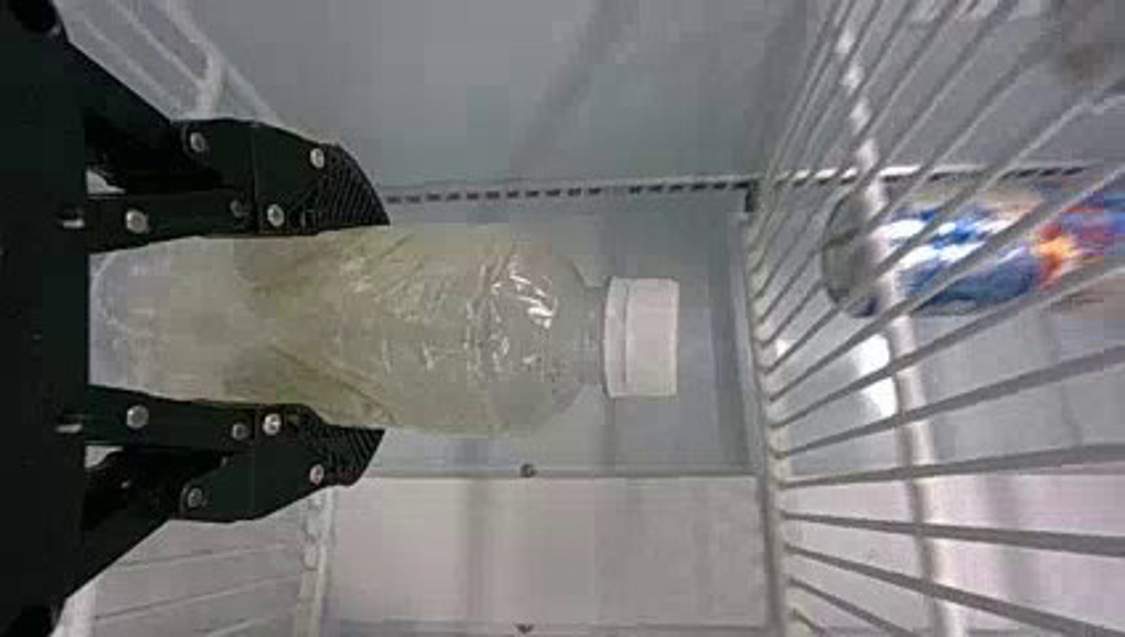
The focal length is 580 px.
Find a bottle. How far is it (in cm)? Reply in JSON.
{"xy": [436, 327], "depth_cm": 13.7}
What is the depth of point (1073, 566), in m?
0.32
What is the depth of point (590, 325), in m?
0.15
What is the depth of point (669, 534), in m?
0.35
